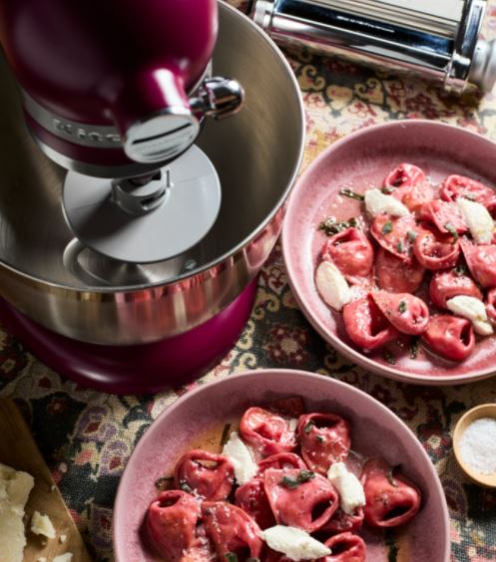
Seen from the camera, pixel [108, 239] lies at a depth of 36 inches.
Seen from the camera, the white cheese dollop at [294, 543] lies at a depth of 35 inches.
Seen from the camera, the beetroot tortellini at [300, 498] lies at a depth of 36 inches.
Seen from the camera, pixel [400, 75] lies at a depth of 46 inches.
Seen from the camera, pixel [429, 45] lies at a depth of 45 inches.
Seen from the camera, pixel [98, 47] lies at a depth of 28 inches.
